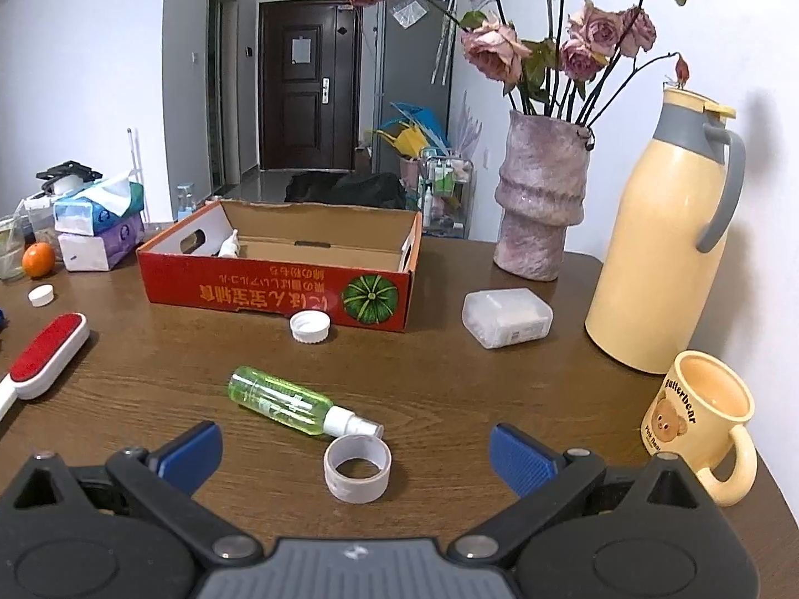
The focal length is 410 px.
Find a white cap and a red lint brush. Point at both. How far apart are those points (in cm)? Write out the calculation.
White cap: pixel (342, 422), depth ≈ 30.5 cm
Red lint brush: pixel (44, 360), depth ≈ 33.5 cm
Offset in the image plane ≈ 31.5 cm
Depth offset = 33.5 − 30.5 = 3.0 cm
Total distance = √(offset in the image plane² + depth offset²) = √(31.5² + 3.0²) = 31.6 cm
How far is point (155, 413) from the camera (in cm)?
33.0
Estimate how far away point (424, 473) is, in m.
0.294
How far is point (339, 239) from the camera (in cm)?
64.8
